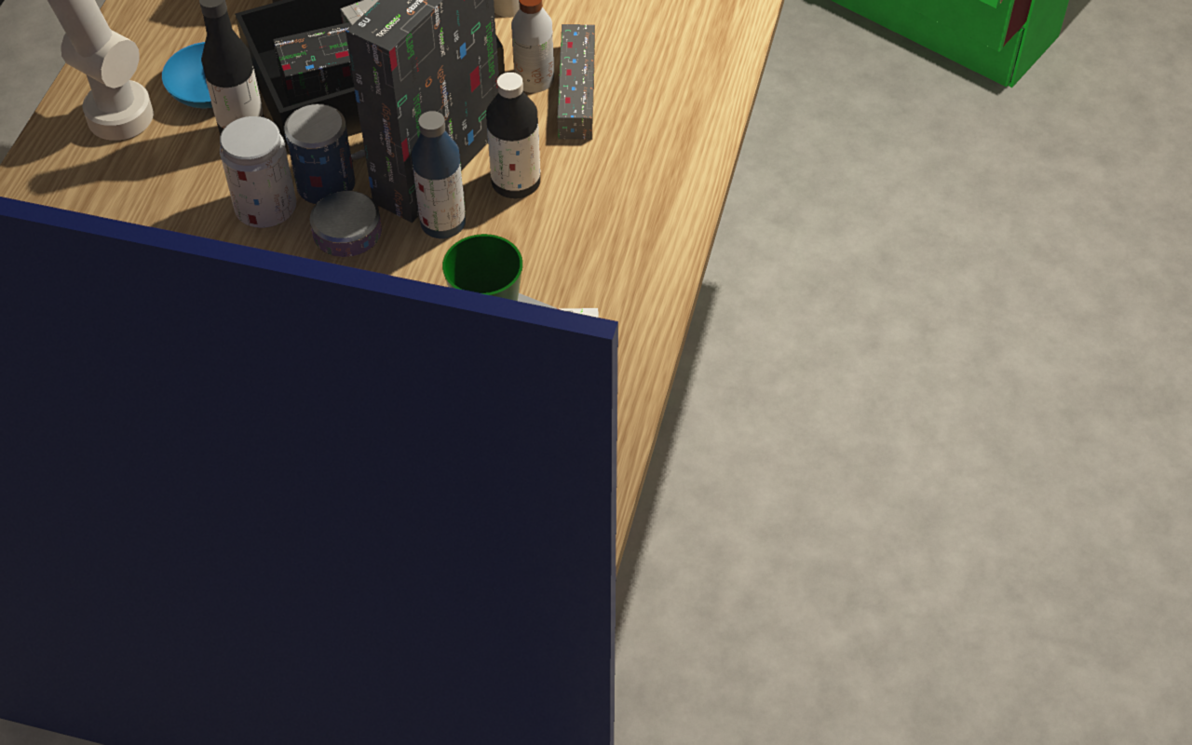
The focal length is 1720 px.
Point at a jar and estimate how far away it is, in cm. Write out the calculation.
Pixel: (257, 171)
Opposite edges: (244, 117), (271, 225)
Span in pixels = sqrt((271 - 244)**2 + (225 - 117)**2) = 111 px
Actual span ~ 13.7 cm
Distance from the camera = focal length * actual span / span in pixels = 1720 * 13.7 / 111 = 212.3 cm
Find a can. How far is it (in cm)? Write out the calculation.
Pixel: (345, 223)
Opposite edges: (311, 229), (379, 218)
Span in pixels = sqrt((379 - 311)**2 + (229 - 218)**2) = 69 px
Actual span ~ 8.3 cm
Distance from the camera = focal length * actual span / span in pixels = 1720 * 8.3 / 69 = 206.9 cm
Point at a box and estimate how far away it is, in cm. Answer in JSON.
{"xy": [576, 82], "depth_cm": 223.5}
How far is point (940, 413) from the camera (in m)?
2.87
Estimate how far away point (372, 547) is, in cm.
182.6
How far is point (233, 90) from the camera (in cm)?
212.9
